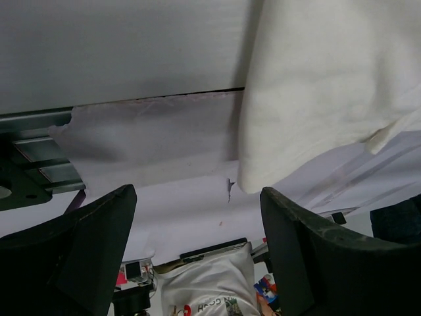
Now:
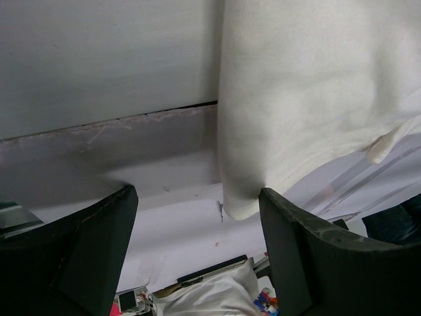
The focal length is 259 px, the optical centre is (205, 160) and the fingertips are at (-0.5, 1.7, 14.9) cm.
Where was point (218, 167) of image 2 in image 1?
[236, 148]
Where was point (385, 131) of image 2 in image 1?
[382, 125]
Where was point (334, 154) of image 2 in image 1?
[336, 142]
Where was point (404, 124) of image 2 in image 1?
[400, 120]
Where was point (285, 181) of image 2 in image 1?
[292, 163]
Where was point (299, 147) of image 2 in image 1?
[307, 132]
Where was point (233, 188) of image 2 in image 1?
[246, 168]
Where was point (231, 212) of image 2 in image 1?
[243, 186]
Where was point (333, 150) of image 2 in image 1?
[335, 139]
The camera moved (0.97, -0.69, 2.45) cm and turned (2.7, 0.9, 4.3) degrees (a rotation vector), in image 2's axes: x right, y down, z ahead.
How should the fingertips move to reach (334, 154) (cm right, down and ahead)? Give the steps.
Same point in image 1: (336, 142)
Lens distortion: small
With the camera's turn undone = (336, 142) rotated by (-2.7, -0.9, -4.3) degrees = (329, 145)
Disparity in y = 145 − 154 = -9 px, too small to triangulate
Depth ≈ 16.8 cm
Right of the camera = (x − centre x) × depth / focal length = (334 − 205) × 16.8 / 259 = 8.4 cm
Down from the camera = (y − centre y) × depth / focal length = (154 − 160) × 16.8 / 259 = -0.4 cm
Offset = (right, down, depth) − fingertips = (8.4, -0.4, 16.8) − (-0.5, 1.7, 14.9) = (8.9, -2.1, 1.9) cm
Would the fingertips close on that exact spot? no
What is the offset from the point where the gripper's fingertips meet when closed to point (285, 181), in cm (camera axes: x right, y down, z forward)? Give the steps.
Same point in image 1: (292, 163)
Lens distortion: small
With the camera's turn undone = (292, 163) rotated by (-2.7, -0.9, -4.3) degrees = (288, 169)
Disparity in y = 169 − 181 = -12 px
Pixels from centre = 169 − 160 = 9 px
Depth = (focal length × move down − pixels from centre × move ahead) / disparity = (259 × (-0.69) − 9 × 2.45) / (-12) = (-178.71 − 22.05) / (-12) = -200.76 / (-12) = 16.7 cm
Right of the camera = (x − centre x) × depth / focal length = (285 − 205) × 16.7 / 259 = 5.2 cm
Down from the camera = (y − centre y) × depth / focal length = (181 − 160) × 16.7 / 259 = 1.4 cm
Offset = (right, down, depth) − fingertips = (5.2, 1.4, 16.7) − (-0.5, 1.7, 14.9) = (5.7, -0.3, 1.8) cm
Would the fingertips close on that exact spot? no
